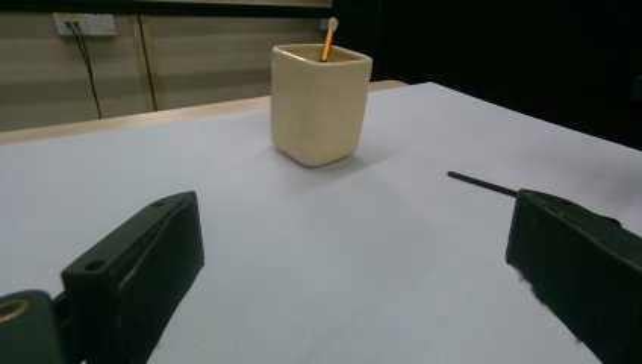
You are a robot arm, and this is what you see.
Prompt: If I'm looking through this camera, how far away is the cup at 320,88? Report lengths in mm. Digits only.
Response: 297

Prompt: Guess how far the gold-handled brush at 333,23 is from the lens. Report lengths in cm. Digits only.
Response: 36.1

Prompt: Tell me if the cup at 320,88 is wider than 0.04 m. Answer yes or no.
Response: yes

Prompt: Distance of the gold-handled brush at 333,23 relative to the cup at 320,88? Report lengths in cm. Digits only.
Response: 11.2

